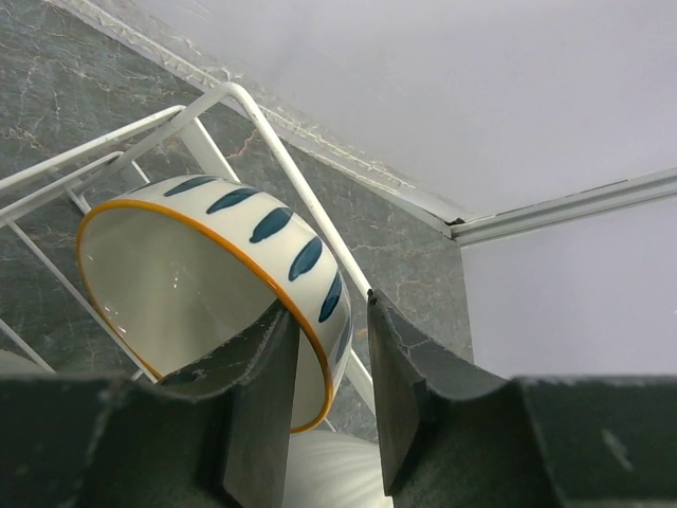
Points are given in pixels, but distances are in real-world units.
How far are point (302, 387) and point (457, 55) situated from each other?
0.27 meters

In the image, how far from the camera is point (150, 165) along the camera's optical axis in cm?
26.5

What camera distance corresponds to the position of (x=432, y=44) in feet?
0.95

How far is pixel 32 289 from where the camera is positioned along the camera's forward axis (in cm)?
20.0

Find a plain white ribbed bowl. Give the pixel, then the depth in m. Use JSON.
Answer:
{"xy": [328, 466], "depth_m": 0.177}

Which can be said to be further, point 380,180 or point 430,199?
point 430,199

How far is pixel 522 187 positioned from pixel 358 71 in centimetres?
34.2

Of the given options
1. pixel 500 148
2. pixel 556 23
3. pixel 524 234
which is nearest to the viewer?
pixel 556 23

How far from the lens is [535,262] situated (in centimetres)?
62.5

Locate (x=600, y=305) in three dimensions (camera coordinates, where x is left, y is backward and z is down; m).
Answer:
(-0.358, -0.559, 0.068)

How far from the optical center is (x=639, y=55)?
31.2cm

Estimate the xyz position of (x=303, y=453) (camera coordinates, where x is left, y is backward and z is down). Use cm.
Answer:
(1.6, -18.3, 8.8)

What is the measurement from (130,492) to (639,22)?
1.239 feet

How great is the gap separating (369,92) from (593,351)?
465 mm

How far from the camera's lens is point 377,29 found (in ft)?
0.90

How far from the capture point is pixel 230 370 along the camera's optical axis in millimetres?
79

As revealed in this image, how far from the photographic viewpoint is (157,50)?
0.28 metres

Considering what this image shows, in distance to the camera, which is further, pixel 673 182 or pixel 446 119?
pixel 673 182
